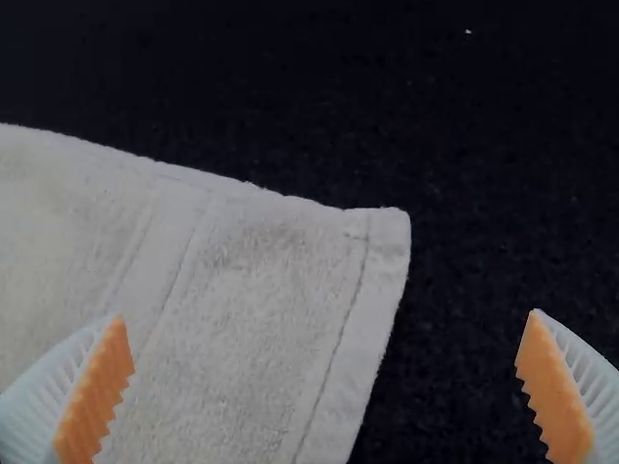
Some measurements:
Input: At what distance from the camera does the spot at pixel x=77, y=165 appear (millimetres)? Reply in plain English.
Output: From the viewpoint of this photo, the spot at pixel x=77, y=165 is 193 millimetres away.
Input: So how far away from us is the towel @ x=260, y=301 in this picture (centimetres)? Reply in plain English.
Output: The distance between the lens and the towel @ x=260, y=301 is 16.0 centimetres.
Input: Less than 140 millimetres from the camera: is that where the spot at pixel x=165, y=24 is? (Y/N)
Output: N
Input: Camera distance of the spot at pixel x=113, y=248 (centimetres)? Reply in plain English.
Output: From where the picture was taken, the spot at pixel x=113, y=248 is about 17.3 centimetres away.
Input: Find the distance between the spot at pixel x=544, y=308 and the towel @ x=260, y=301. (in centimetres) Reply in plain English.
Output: Going straight from the spot at pixel x=544, y=308 to the towel @ x=260, y=301 covers 8.7 centimetres.
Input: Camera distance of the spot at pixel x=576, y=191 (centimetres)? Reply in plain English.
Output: The camera is separated from the spot at pixel x=576, y=191 by 17.1 centimetres.
